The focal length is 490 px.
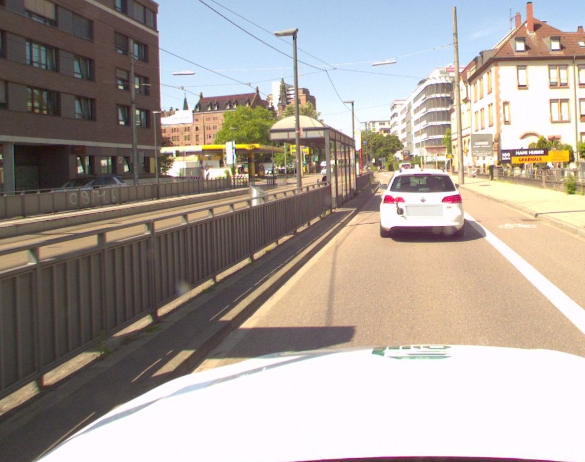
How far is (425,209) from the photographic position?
8.76 metres

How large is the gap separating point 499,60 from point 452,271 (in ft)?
141

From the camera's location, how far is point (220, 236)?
6.75 metres

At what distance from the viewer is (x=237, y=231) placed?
7.31 metres

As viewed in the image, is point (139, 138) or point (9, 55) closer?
point (9, 55)

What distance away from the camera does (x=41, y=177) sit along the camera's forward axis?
37.7 meters

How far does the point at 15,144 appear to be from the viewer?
34.7 meters

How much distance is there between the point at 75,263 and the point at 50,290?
11.8 inches

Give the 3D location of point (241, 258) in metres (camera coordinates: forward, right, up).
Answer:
(7.50, -0.65, -0.36)

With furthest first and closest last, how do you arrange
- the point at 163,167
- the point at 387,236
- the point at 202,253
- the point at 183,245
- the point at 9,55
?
the point at 163,167
the point at 9,55
the point at 387,236
the point at 202,253
the point at 183,245

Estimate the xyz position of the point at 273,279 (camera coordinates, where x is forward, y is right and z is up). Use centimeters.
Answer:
(660, -17, -59)

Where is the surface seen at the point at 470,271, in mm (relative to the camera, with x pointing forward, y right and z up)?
(6588, 2507, -589)

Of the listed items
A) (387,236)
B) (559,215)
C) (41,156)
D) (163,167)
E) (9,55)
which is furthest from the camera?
(163,167)

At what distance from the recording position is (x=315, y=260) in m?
8.11

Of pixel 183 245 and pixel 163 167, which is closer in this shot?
pixel 183 245

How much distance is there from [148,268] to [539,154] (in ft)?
107

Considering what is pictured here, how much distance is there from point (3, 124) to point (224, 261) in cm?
2992

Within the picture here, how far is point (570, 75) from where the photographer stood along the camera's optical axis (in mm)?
41361

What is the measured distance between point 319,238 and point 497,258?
364 centimetres

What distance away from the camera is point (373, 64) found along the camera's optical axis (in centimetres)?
3316

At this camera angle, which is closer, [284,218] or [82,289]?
[82,289]

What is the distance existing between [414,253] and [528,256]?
190 cm

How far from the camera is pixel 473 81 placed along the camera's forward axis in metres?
51.8
